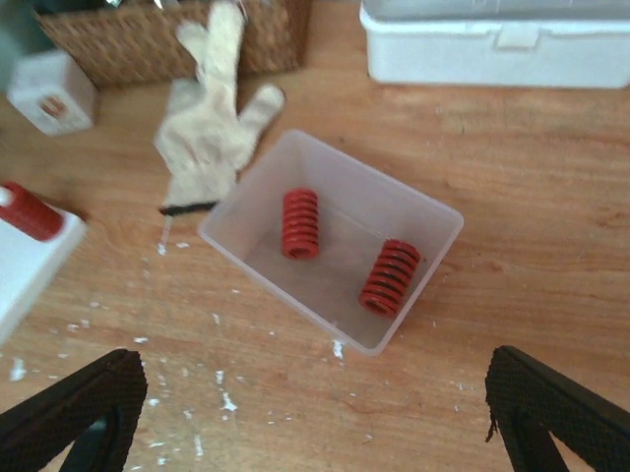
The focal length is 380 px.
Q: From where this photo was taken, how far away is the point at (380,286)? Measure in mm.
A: 269 mm
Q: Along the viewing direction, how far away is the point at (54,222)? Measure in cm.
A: 33.3 cm
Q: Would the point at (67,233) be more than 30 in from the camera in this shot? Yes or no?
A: no
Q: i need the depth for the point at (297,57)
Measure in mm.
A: 400 mm
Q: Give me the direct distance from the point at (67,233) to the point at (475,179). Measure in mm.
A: 370 mm
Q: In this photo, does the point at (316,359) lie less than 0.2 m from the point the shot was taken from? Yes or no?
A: no
